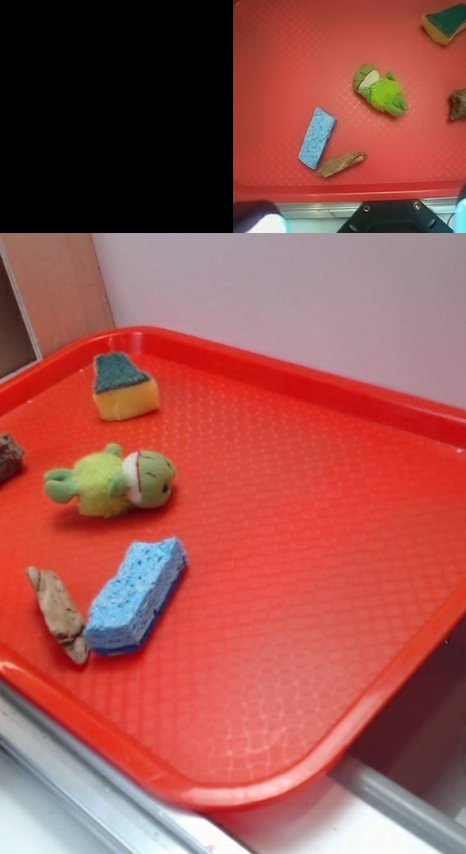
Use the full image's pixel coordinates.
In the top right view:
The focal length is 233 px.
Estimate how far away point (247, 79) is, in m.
0.298
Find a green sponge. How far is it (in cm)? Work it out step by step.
Location: (449, 22)
Opposite edges: (429, 36), (464, 3)
Size in the image = √((464 - 429)² + (36 - 3)²) = 48 px
Physical size ≈ 5.7 cm
Distance = focal length × physical size / size in the image = 233 × 5.7 / 48 = 27.7 cm
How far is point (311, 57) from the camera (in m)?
0.302
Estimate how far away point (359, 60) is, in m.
0.303
